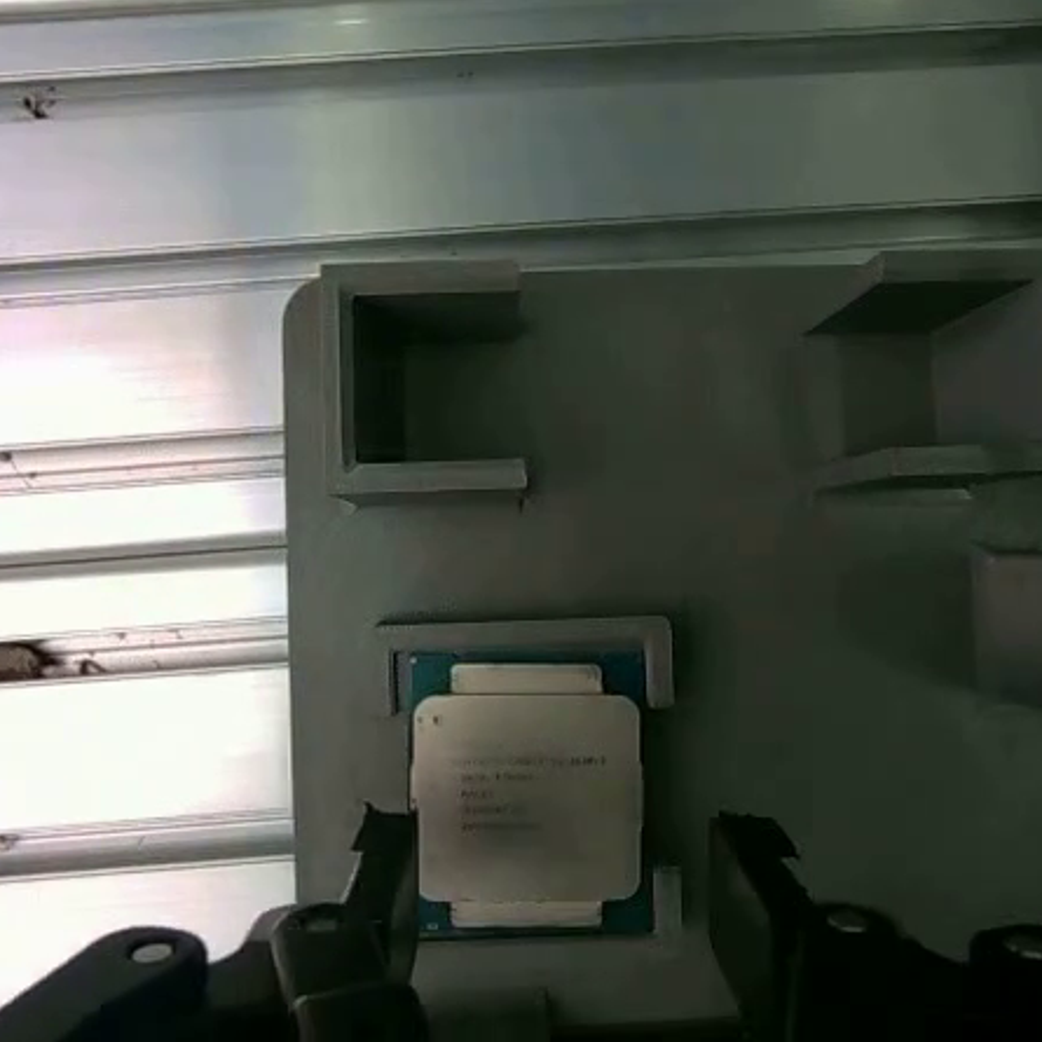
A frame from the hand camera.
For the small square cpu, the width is 4.3 centimetres.
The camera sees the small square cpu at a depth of 17.3 centimetres.
